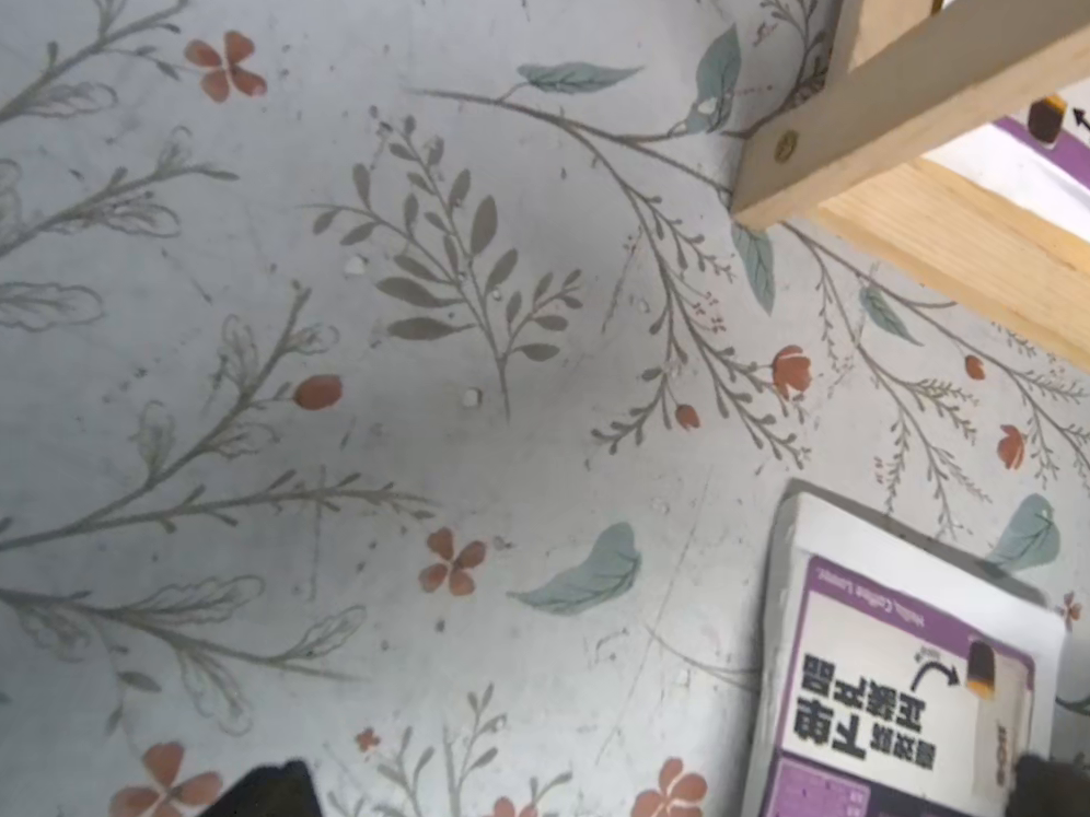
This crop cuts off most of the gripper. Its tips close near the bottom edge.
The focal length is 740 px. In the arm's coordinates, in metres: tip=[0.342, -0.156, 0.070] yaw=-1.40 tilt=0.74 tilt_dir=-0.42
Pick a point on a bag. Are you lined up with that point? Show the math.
Bag: pixel (888, 783)
Spot straight below the gripper: (524, 693)
Offset right in the picture: about 0.091 m
Offset up in the picture: about -0.030 m
Picture right, in the arm's axes = (cos(yaw), sin(yaw)) = (cos(-1.40), sin(-1.40)) = (0.170, -0.985)
Picture up, in the arm's axes = (-sin(yaw), cos(yaw)) = (0.985, 0.170)
Move = offset right * picture right + offset up * picture up = 0.091 * (0.170, -0.985) + (-0.030) * (0.985, 0.170) = (-0.014, -0.095) m
Target = tip + move = (0.342, -0.156) + (-0.014, -0.095) = (0.328, -0.251) m
Distance to move = sqrt((-0.014)^2 + (-0.095)^2) = 0.096 m
Lined up (within 0.02 m)? 0.096 >= 0.02, so no
